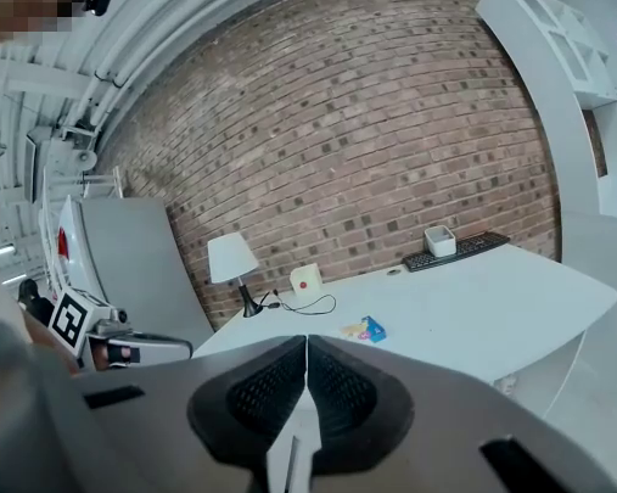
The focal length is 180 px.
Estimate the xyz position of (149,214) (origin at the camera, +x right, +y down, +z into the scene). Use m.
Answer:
(-0.899, -0.179, 0.842)

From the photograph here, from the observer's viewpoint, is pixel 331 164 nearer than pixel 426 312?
No

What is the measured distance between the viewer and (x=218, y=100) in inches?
31.65

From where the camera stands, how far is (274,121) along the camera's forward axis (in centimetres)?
76.9

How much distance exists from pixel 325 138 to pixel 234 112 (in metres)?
0.519

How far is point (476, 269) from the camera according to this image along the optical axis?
462 millimetres

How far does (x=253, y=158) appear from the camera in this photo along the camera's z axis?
0.832 m

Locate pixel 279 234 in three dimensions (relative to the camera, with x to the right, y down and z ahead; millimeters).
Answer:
(-142, -59, 884)

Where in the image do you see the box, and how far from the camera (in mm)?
(364, 330), 405 mm

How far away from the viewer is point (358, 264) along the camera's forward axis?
823 millimetres

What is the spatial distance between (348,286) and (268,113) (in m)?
0.884

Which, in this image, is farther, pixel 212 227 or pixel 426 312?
pixel 212 227

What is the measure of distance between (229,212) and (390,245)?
0.814 metres

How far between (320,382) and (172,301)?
1.109 m

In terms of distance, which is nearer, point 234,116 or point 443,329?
point 443,329

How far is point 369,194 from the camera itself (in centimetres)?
74.6

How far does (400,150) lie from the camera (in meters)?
0.674

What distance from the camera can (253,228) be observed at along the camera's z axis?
91.0cm
